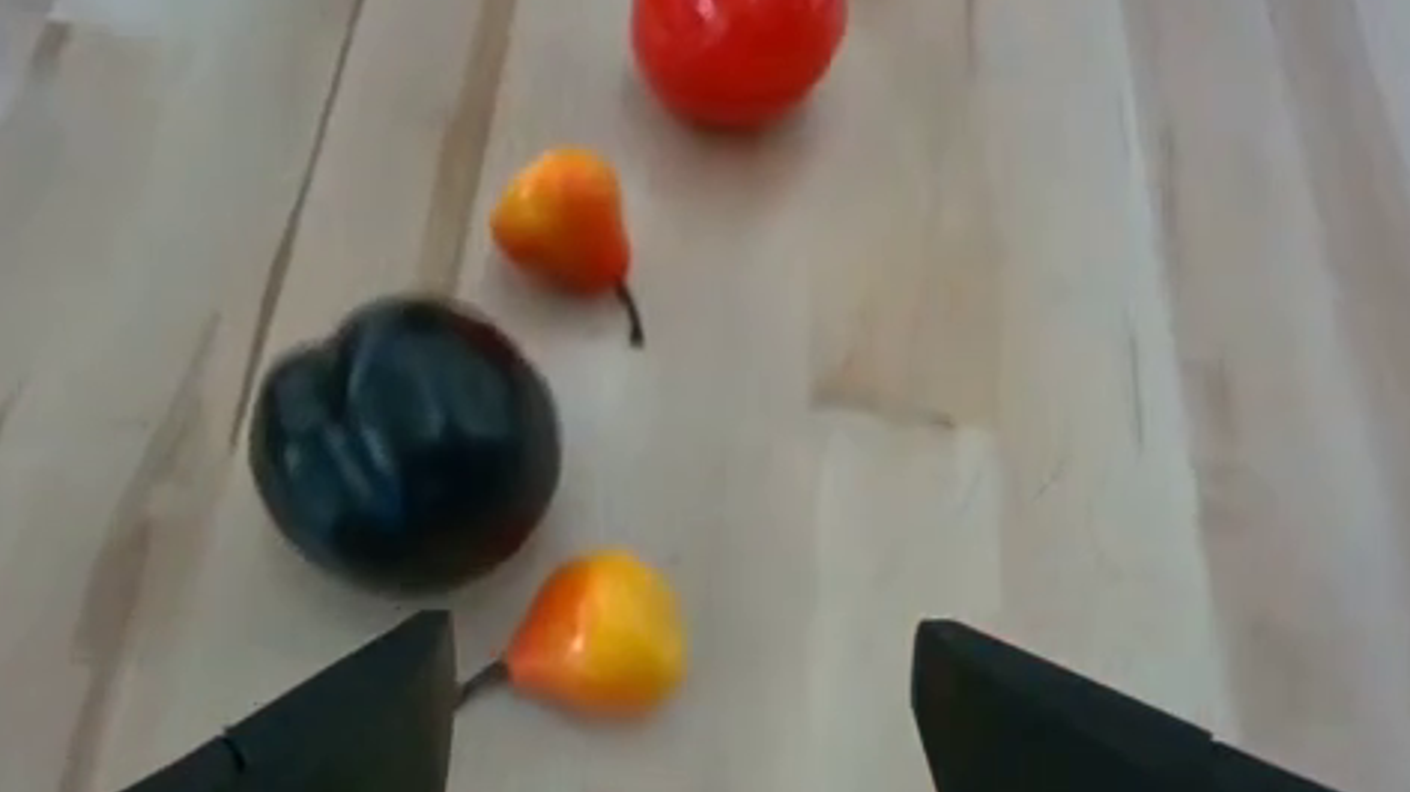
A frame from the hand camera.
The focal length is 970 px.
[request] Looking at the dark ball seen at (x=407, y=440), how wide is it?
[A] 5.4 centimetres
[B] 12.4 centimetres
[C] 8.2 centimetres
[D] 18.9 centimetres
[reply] A
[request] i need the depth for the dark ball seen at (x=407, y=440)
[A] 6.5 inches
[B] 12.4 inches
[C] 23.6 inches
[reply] A
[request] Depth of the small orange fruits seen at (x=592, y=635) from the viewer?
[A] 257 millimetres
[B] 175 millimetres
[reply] B
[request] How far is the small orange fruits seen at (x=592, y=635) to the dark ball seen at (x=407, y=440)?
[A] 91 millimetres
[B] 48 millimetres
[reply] B
